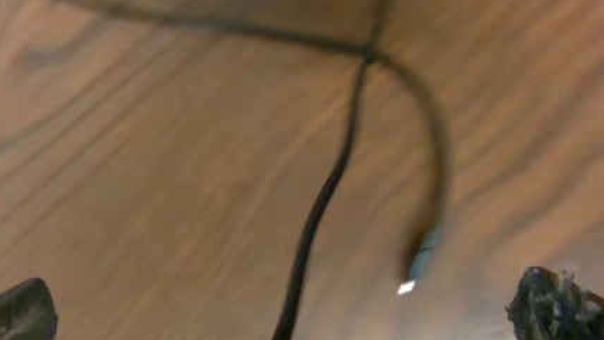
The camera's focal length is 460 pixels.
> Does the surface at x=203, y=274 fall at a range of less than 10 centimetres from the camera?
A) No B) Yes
A)
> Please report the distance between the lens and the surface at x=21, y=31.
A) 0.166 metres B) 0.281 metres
B)
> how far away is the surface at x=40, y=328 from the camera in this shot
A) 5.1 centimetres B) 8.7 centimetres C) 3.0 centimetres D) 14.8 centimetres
B)
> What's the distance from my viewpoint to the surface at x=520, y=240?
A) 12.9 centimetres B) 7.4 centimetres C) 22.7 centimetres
C)
